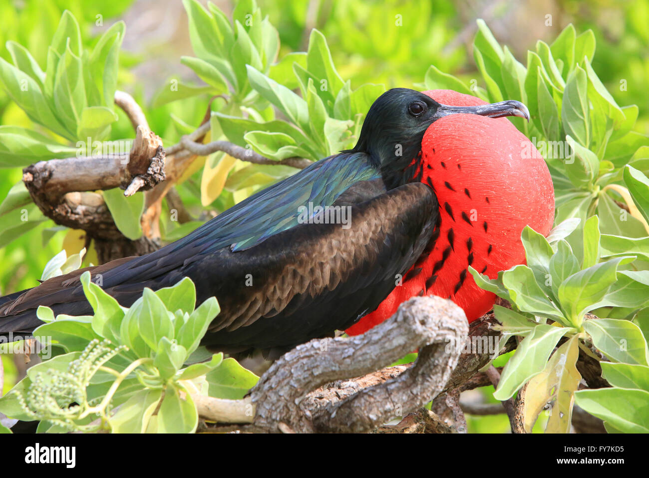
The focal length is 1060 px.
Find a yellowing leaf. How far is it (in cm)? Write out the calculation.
Pixel: (554, 389)
Opposite edges: (531, 432), (573, 335)
Size in the image = √((573 − 531)² + (432 − 335)²) = 106 px
Real size ≈ 11.0 cm
Depth = focal length × real size / size in the image = 1060 × 11.0 / 106 = 110.0 cm
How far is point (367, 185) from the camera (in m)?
1.22
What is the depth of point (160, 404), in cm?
102.5
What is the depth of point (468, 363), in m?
1.19
